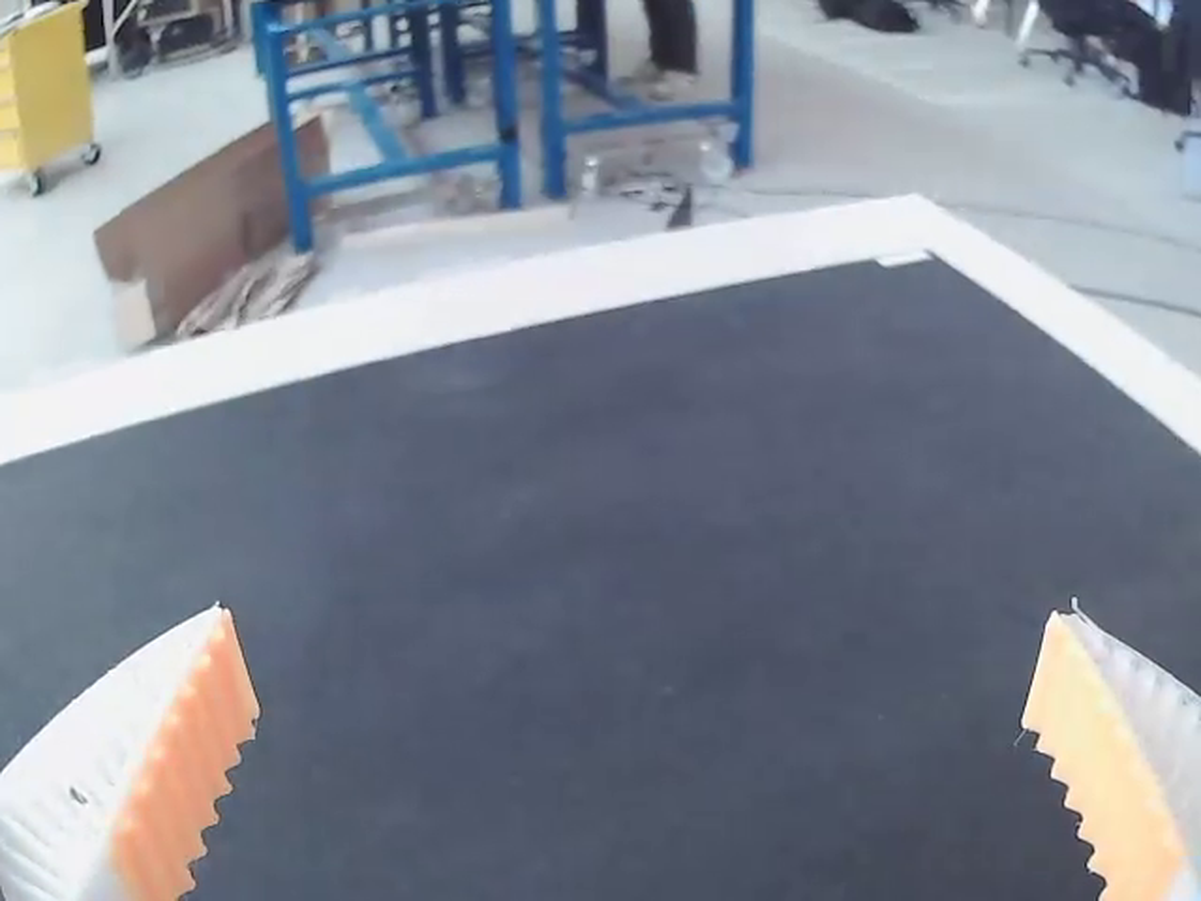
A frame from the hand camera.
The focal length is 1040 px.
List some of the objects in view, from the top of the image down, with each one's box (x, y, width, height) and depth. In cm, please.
1. blue metal frame: [439, 0, 315, 199], 297.3 cm
2. brown cardboard sheet: [94, 116, 236, 231], 269.5 cm

